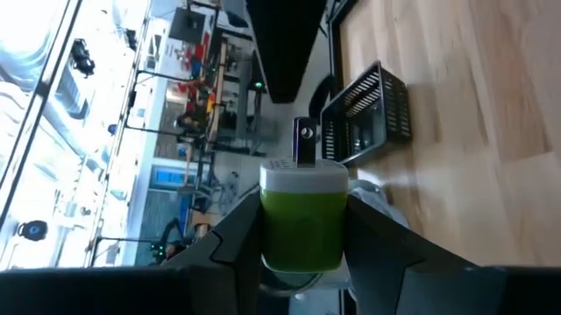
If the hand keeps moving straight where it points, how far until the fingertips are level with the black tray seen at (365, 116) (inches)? 13.7 in
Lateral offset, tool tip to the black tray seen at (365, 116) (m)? right 0.119 m
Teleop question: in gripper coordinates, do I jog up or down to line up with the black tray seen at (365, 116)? down
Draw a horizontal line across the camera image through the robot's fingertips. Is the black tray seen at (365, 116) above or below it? above
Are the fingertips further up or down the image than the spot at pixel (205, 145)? down
